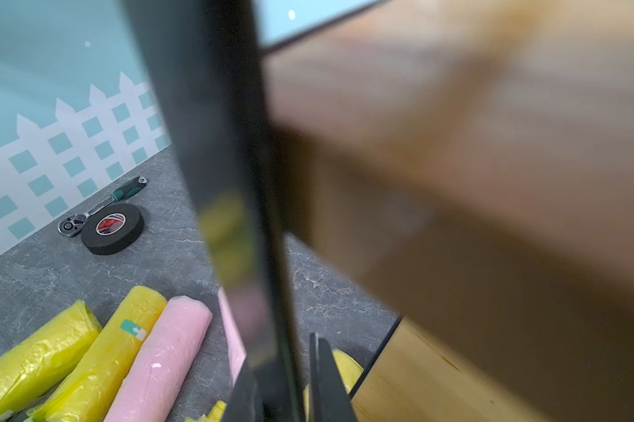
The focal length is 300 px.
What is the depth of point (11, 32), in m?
0.44
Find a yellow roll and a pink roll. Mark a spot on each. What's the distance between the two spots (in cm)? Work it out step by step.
Yellow roll: pixel (2, 390), depth ~ 29.6 cm
Pink roll: pixel (149, 390), depth ~ 29.2 cm
Offset across the image ~ 14.6 cm
Depth offset = 29.6 - 29.2 = 0.4 cm
Straight-line distance = sqrt(offset across the image**2 + depth offset**2) = sqrt(14.6**2 + 0.4**2) = 14.6 cm
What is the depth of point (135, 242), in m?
0.47
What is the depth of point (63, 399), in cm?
28.4
